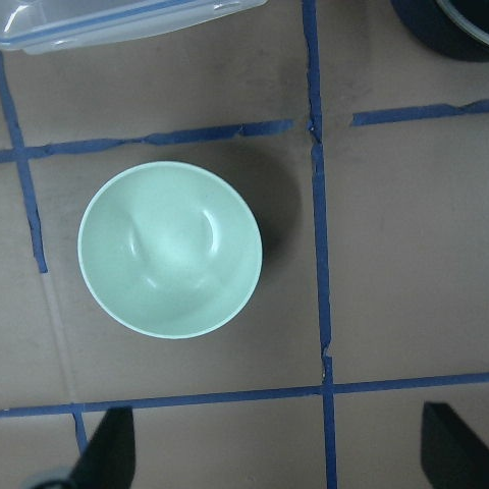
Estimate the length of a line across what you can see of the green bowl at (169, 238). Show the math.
True span ≈ 13.5 cm
Edges: (77, 249), (261, 249)
Span in pixels = 261 − 77 = 184 px
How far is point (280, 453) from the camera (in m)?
0.456
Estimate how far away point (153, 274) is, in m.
0.398
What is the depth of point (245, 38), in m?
0.350
